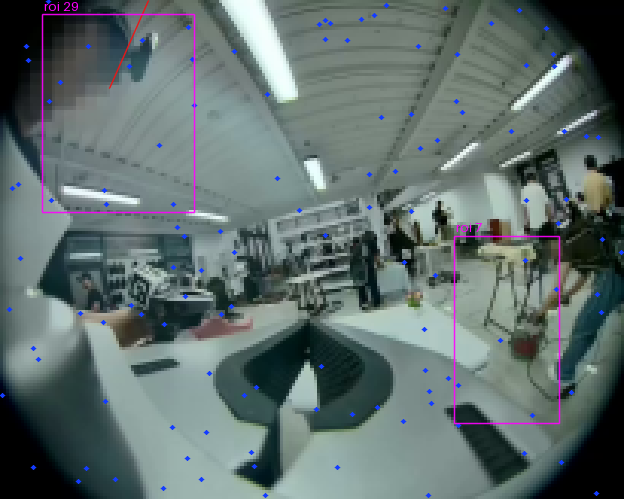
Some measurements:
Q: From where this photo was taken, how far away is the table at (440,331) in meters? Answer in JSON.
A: {"result_m": 0.51}
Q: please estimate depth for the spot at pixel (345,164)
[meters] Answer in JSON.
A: {"result_m": 2.88}
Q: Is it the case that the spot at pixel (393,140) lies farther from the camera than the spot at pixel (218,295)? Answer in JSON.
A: {"result": false}
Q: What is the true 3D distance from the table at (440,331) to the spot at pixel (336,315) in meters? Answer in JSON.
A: {"result_m": 2.29}
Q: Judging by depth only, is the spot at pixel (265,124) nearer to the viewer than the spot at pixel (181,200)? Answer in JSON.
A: {"result": true}
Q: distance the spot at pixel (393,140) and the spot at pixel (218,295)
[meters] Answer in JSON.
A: {"result_m": 5.08}
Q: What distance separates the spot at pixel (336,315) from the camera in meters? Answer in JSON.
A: {"result_m": 2.61}
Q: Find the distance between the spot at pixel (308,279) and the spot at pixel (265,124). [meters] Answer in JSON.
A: {"result_m": 2.57}
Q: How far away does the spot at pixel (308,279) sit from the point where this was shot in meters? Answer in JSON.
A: {"result_m": 2.79}
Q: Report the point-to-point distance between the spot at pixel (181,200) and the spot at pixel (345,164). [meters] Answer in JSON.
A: {"result_m": 3.58}
